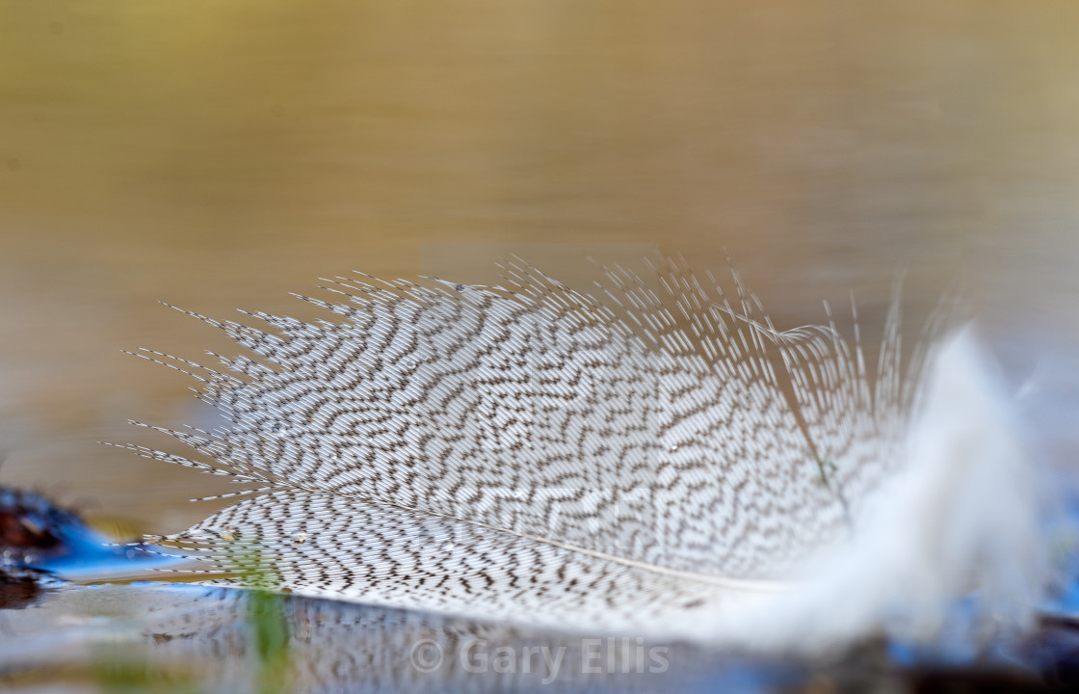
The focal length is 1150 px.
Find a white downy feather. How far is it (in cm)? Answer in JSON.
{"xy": [615, 465], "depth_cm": 9.2}
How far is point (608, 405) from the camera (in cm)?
9.4
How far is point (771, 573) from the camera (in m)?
0.081
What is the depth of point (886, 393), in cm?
8.2
